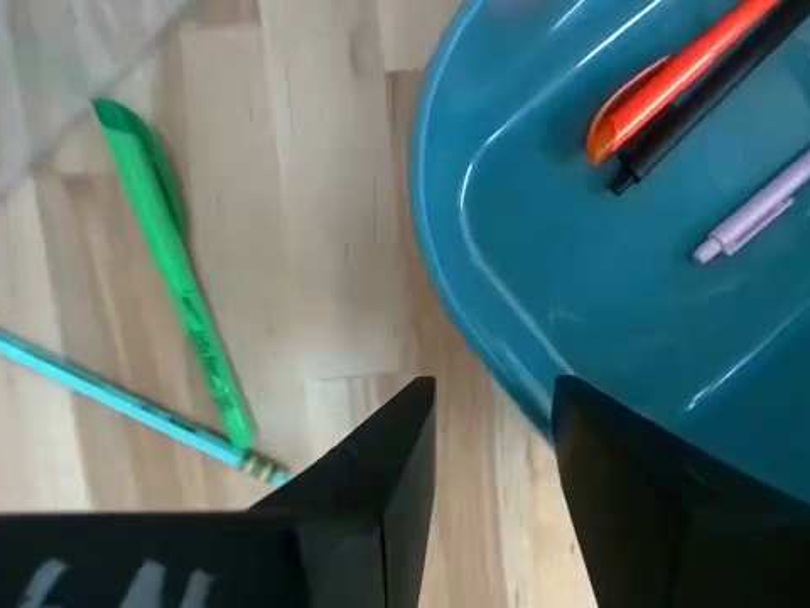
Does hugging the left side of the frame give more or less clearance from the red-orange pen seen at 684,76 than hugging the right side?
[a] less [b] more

[b]

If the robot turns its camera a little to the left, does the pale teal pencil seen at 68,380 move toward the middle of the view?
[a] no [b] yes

[b]

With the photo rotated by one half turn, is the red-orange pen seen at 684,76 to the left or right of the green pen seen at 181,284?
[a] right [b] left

[b]

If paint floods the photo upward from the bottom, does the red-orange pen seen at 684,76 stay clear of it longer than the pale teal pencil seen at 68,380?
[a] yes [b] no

[a]

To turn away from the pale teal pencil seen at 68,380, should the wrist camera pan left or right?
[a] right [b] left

[a]

